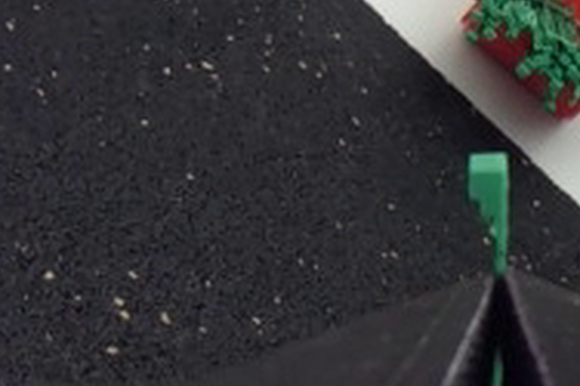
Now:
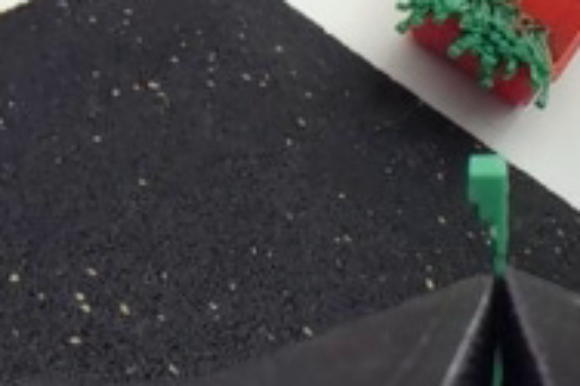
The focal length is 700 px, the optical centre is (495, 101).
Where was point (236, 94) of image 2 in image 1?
[291, 83]
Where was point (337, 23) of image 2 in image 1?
[397, 13]
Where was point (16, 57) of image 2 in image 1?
[63, 19]
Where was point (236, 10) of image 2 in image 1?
out of view
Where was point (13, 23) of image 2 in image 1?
out of view
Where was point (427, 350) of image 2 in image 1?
on the gripper
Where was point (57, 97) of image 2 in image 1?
[104, 70]
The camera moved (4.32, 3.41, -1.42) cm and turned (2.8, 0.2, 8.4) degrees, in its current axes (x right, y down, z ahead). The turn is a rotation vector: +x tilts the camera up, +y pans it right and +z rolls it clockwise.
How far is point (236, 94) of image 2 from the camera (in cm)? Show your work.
Match in image 1: (291, 83)
Lens distortion: too large to triangulate
Depth by eye ~ 44.7 cm
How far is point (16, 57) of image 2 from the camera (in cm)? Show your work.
Match in image 1: (63, 19)
Lens distortion: too large to triangulate
Depth by eye ~ 35.6 cm
